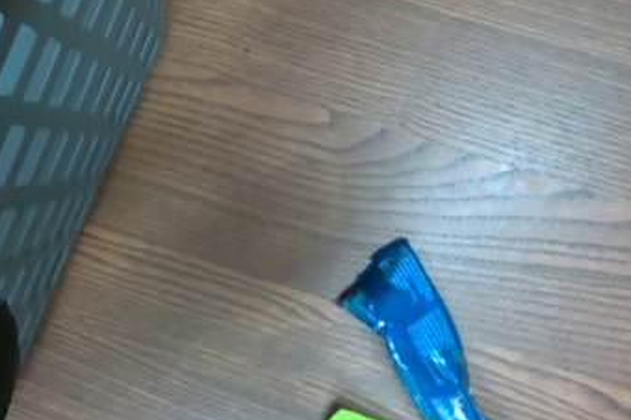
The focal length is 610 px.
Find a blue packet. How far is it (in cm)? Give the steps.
Location: (392, 301)
Opposite edges: (401, 378), (459, 339)
Span in the image = √((459 − 401)² + (378 − 339)²) = 70 px
Physical span ≈ 4.4 cm
Depth = focal length × physical span ÷ span in the image = 610 × 4.4 ÷ 70 = 38.3 cm
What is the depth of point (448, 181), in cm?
41.5
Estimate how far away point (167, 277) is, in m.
0.413
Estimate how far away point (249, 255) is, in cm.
41.3
